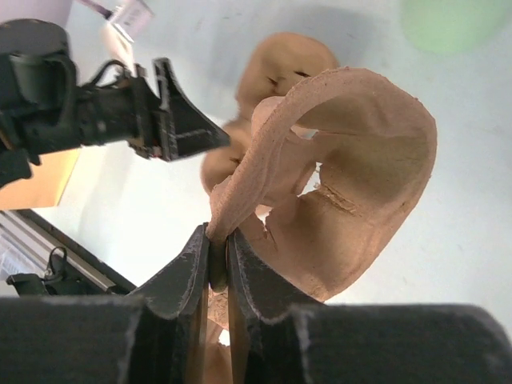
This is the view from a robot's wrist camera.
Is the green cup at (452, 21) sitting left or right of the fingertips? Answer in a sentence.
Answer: The lateral correction needed for the green cup at (452, 21) is to the right.
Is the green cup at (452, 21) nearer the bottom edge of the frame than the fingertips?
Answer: No.
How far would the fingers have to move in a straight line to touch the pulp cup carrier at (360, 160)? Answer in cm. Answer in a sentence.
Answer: The pulp cup carrier at (360, 160) is located 8 cm from the end effector's fingertips.
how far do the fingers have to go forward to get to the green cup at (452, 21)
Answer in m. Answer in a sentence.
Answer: The forward distance from the fingertips along the gripper's pointing direction to the green cup at (452, 21) is 0.30 m.
